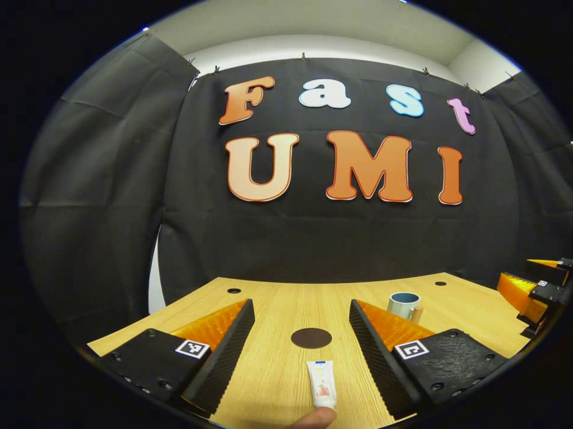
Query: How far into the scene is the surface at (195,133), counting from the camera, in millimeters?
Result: 755 millimetres
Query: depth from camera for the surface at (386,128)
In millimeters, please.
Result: 684 millimetres
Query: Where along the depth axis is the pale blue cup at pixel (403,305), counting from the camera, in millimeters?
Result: 329 millimetres
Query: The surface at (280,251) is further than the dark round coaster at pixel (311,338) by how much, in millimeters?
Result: 399 millimetres
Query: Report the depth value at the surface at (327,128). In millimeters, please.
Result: 720 millimetres
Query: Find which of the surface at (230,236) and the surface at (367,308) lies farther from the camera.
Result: the surface at (230,236)
